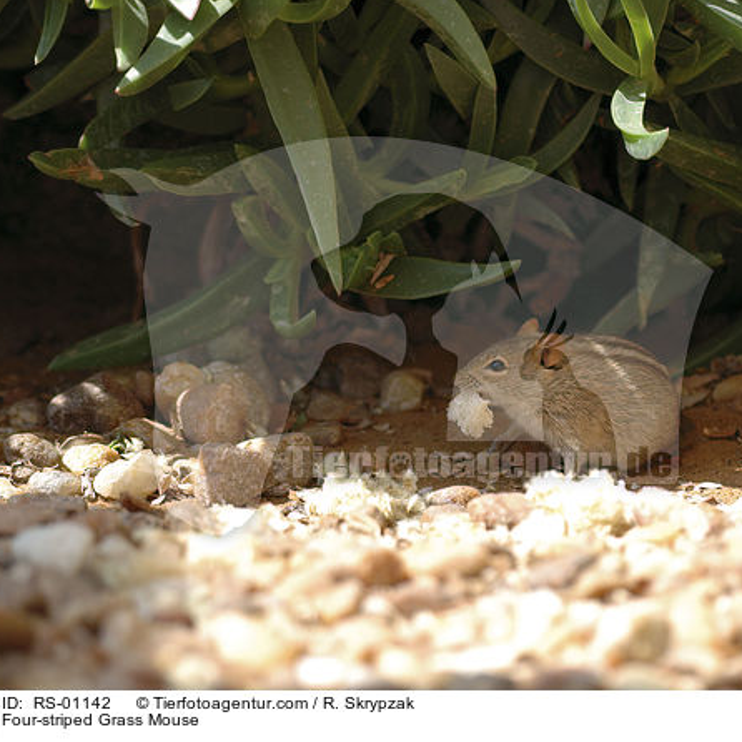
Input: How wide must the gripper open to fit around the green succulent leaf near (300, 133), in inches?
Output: 0.6 in.
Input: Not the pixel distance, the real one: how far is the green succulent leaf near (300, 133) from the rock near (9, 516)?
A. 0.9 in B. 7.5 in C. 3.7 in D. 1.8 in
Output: B.
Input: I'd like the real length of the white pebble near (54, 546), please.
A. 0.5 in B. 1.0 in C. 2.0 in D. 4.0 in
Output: B.
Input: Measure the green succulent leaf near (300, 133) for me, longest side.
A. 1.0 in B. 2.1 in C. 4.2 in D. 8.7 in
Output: C.
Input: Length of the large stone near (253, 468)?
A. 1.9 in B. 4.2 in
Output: A.
